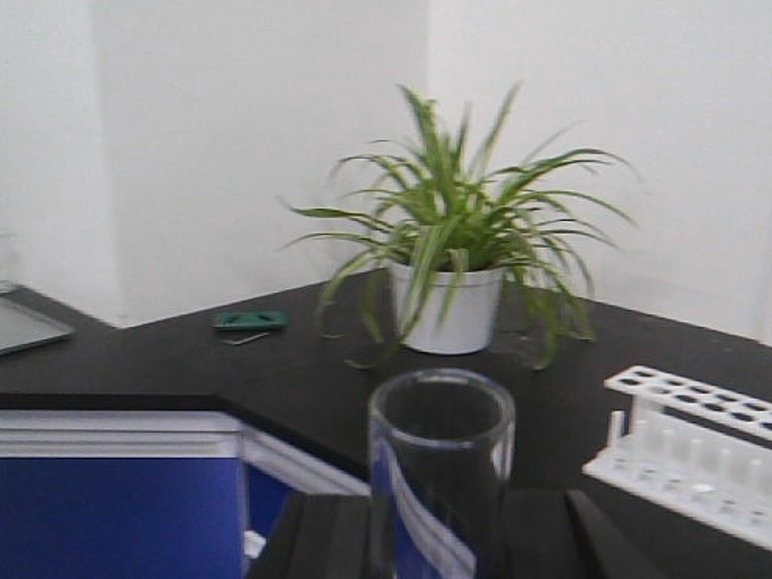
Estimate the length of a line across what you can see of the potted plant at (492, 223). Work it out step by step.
Actual span ≈ 55.5 cm
Edge pixels: (293, 207), (603, 232)
Span in the image = √((603 − 293)² + (232 − 207)²) = 311 px
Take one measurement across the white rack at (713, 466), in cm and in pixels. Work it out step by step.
Actual span ≈ 13.0 cm
Edge pixels: (696, 518), (739, 394)
Span in the image = √((739 − 696)² + (518 − 394)²) = 131 px
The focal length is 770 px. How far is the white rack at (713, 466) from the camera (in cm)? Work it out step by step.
Depth = focal length × actual span / span in the image = 770 × 13.0 / 131 = 76.4 cm
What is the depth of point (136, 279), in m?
1.15
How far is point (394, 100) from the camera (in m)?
1.47
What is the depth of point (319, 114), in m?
1.34
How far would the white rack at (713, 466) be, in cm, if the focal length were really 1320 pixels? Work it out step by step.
Depth = focal length × actual span / span in the image = 1320 × 13.0 / 131 = 131.0 cm
